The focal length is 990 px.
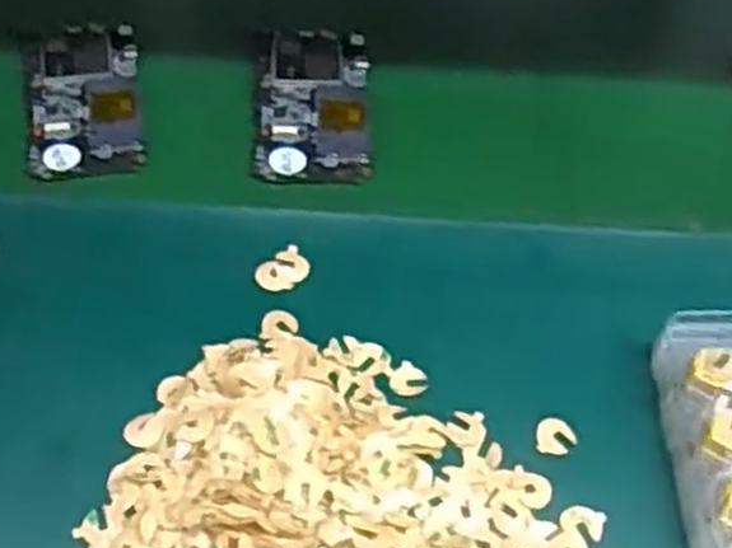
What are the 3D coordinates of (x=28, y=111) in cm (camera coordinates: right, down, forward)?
(-19.4, -9.3, 56.2)

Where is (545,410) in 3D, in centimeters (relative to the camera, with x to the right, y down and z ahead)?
(8.2, 6.4, 46.3)

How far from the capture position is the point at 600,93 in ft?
2.030

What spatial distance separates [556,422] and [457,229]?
0.413 ft

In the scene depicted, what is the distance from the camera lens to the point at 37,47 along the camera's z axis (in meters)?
0.600

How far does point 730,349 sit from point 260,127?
0.901 feet

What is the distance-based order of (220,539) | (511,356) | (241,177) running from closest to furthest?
(220,539), (511,356), (241,177)

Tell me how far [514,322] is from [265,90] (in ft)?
0.685

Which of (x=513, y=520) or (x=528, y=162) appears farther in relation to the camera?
(x=528, y=162)

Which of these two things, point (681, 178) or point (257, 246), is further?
point (681, 178)

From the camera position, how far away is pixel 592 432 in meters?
0.457

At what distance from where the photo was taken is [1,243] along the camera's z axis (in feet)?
1.617

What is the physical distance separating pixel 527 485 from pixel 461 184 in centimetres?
18.9

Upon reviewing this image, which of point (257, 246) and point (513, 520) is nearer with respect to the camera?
point (513, 520)

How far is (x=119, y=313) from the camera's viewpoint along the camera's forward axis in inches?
18.67

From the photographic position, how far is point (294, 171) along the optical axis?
0.552 metres

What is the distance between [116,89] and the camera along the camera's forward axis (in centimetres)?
58.2

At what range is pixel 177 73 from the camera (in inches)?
23.38

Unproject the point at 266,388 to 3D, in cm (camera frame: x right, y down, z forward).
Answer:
(-4.5, 5.2, 44.3)

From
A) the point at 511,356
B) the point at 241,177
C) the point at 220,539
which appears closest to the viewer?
the point at 220,539

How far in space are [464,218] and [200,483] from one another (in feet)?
0.700

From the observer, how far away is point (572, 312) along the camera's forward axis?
1.639 ft

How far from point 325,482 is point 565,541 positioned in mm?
105
